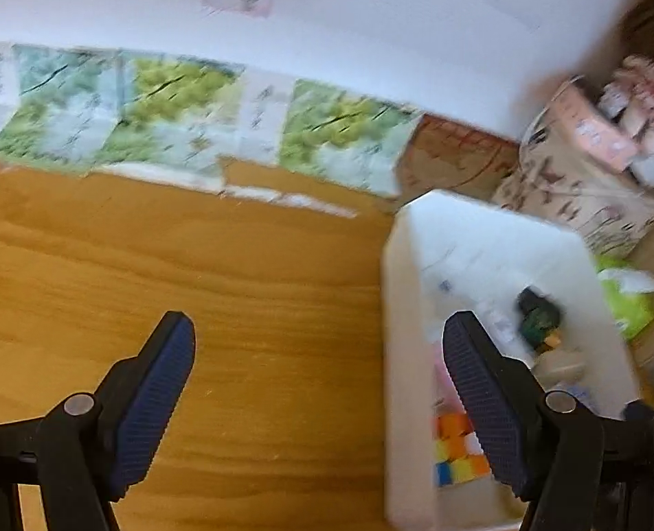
<question>Say which is more distant from the camera: the spot at pixel 588,210 or the spot at pixel 558,421. Answer in a sentence.</question>
<answer>Of the two, the spot at pixel 588,210 and the spot at pixel 558,421, the farther is the spot at pixel 588,210.</answer>
<question>Estimate the camera's range to the spot at pixel 460,162. Answer in a sentence.</question>
<answer>The distance between the lens and the spot at pixel 460,162 is 55.1 centimeters.</answer>
<question>How far back from the lens is the spot at pixel 225,320? Answer in a sentence.</question>
<answer>The camera's distance to the spot at pixel 225,320 comes out to 35.8 centimeters.</answer>
<question>Is the spot at pixel 452,337 nearer to the camera than the spot at pixel 128,289, or the other way round? Answer in a sentence.</question>
<answer>Of the spot at pixel 128,289 and the spot at pixel 452,337, the camera is closer to the spot at pixel 452,337.</answer>
<question>How far away from the viewer does the spot at pixel 25,280 sit? Answer in a sentence.</question>
<answer>In this image, the depth of the spot at pixel 25,280 is roughly 31.1 centimeters.</answer>
<question>Using depth, how far is the spot at pixel 460,162 from the spot at pixel 588,210? Answer in a sentence.</question>
<answer>A straight line from the spot at pixel 460,162 to the spot at pixel 588,210 would be 19.4 centimeters long.</answer>
